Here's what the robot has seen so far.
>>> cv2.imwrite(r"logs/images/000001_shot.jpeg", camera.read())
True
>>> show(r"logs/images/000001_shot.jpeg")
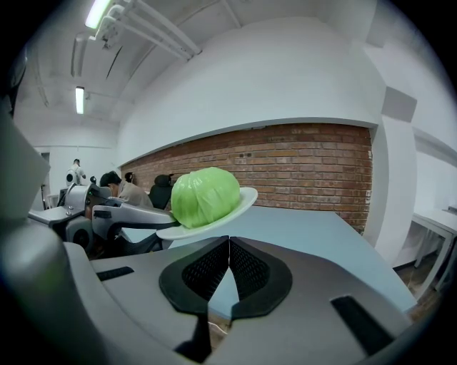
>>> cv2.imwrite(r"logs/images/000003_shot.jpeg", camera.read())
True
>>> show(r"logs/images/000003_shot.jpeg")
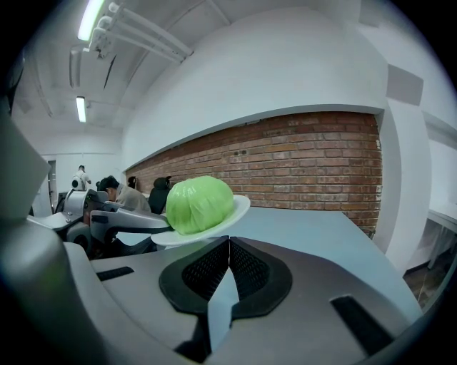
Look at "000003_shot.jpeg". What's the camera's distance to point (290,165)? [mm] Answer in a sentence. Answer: The camera is separated from point (290,165) by 673 millimeters.
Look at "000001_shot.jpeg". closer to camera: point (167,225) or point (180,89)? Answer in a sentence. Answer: Of point (167,225) and point (180,89), the camera is closer to point (167,225).
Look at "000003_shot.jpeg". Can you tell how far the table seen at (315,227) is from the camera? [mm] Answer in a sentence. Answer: The table seen at (315,227) is at a depth of 406 millimeters.
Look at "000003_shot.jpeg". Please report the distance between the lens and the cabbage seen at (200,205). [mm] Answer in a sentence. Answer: The cabbage seen at (200,205) appears at a camera distance of 93 millimeters.
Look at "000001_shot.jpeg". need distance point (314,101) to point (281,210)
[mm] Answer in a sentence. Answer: Going straight from point (314,101) to point (281,210) covers 812 millimeters.
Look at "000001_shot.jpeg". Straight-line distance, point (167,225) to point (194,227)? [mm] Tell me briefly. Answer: Straight-line distance, point (167,225) to point (194,227): 39 millimeters.
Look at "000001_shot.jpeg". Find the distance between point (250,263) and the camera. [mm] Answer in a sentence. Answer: The distance between the lens and point (250,263) is 71 millimeters.
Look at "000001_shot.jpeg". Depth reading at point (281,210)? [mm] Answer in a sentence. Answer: In camera coordinates, point (281,210) has a depth of 746 millimeters.
